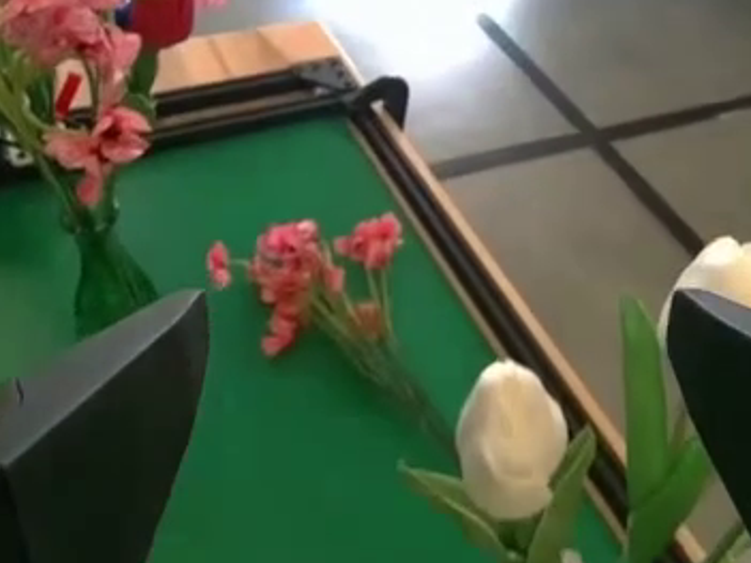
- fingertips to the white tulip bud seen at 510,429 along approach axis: 4.8 centimeters.
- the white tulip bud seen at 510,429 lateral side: Right.
